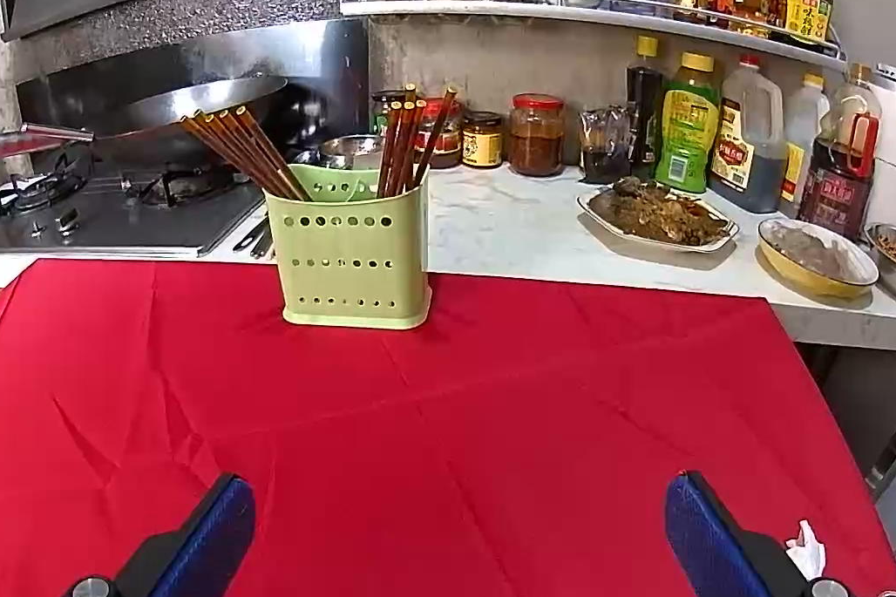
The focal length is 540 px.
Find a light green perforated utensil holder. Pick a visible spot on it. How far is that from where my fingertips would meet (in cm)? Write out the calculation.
Where the fingertips would meet: at (461, 479), depth ≈ 12.9 cm
Light green perforated utensil holder: at (351, 254), depth ≈ 46.2 cm
Ahead = object depth − fingertip depth = 46.2 − 12.9 = 33.3 cm
Right of the fingertips ≈ -9.4 cm
Down from the fingertips ≈ -10.4 cm
Total distance = √(ahead² + right² + down²) = √(33.3² + (-9.4)² + (-10.4)²) = 36.1 cm
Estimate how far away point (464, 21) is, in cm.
80.4
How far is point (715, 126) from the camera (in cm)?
78.2
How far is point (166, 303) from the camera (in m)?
0.53
